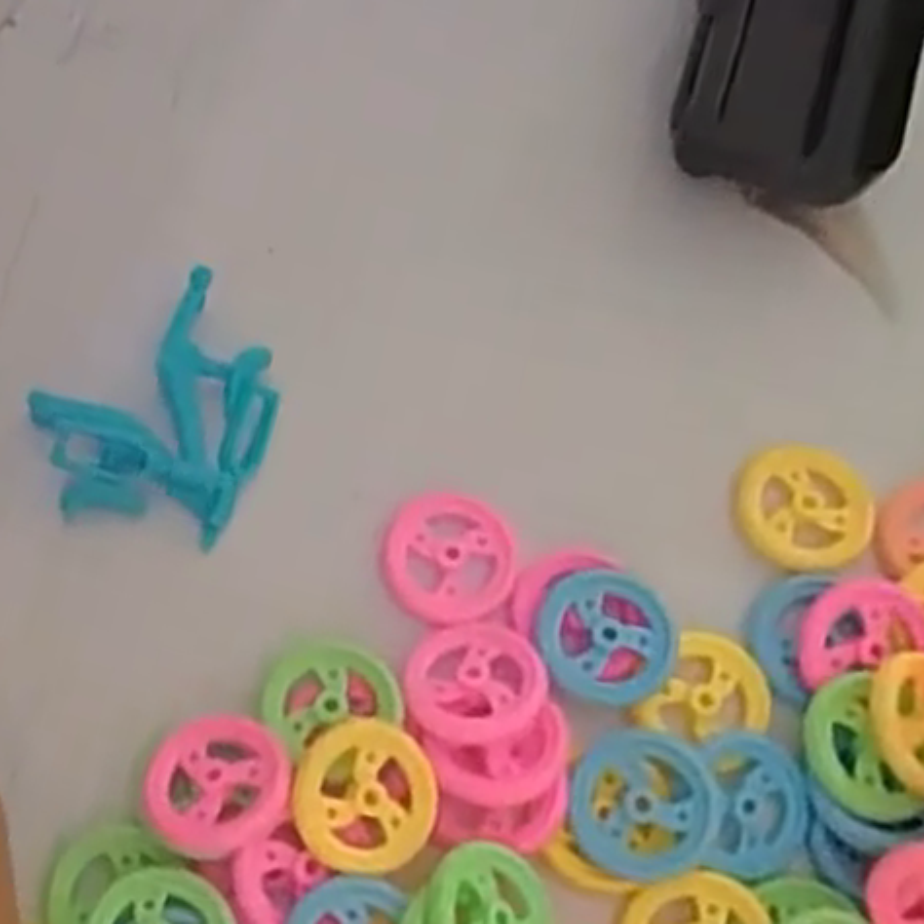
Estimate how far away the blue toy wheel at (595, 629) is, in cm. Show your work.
Edges: (531, 637), (677, 637)
Real size ~ 3.1 cm
Size in the image = 677 - 531 = 146 px
Focal length ~ 1400 px
Depth = focal length * real size / size in the image = 1400 * 3.1 / 146 = 29.7 cm
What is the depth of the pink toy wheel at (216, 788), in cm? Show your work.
Edges: (141, 788), (290, 787)
Real size ~ 3.0 cm
Size in the image = sqrt((290 - 141)**2 + (788 - 787)**2) = 149 px
Depth = focal length * real size / size in the image = 1400 * 3.0 / 149 = 28.2 cm
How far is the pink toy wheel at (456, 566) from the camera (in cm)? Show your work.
Edges: (380, 558), (516, 558)
Real size ~ 3.0 cm
Size in the image = 516 - 380 = 136 px
Depth = focal length * real size / size in the image = 1400 * 3.0 / 136 = 30.9 cm
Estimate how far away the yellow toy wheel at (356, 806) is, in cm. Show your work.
Edges: (364, 717), (364, 874)
Real size ~ 3.1 cm
Size in the image = 874 - 717 = 157 px
Depth = focal length * real size / size in the image = 1400 * 3.1 / 157 = 27.6 cm
